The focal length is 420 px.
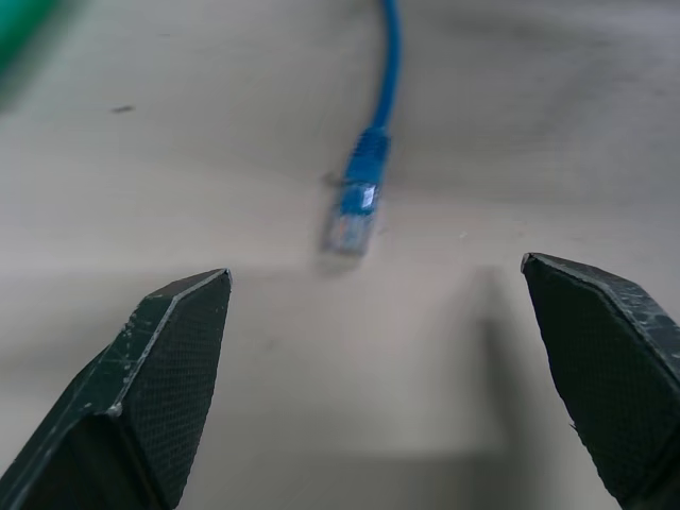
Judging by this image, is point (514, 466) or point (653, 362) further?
point (514, 466)

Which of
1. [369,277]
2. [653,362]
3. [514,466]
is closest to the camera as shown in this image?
[653,362]

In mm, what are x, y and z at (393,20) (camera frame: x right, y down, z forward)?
(19, -84, 147)

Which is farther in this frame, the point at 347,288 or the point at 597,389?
the point at 347,288

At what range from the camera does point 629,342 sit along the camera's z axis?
6.4 centimetres

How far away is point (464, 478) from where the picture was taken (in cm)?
8.6

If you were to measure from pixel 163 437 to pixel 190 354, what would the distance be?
0.015 metres

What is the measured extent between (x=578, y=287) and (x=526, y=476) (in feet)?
0.132

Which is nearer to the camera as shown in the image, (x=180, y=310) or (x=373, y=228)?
(x=180, y=310)

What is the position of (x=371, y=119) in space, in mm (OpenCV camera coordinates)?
(9, -42, 127)

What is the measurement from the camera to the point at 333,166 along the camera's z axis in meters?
0.121

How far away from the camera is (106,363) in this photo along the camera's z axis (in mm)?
61

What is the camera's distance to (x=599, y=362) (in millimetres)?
71

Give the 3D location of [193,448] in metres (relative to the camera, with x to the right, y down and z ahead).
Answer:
(-0.027, 0.035, 0.076)

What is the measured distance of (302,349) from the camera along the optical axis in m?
0.099

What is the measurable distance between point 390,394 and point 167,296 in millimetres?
53

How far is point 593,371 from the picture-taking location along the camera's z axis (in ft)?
0.238

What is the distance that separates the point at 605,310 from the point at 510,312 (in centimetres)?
3.3

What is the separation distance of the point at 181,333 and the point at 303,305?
0.121 ft

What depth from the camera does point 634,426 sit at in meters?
0.063

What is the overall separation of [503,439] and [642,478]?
0.097 ft

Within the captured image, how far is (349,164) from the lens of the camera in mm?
119

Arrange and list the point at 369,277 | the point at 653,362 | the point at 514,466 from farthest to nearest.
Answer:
the point at 369,277, the point at 514,466, the point at 653,362
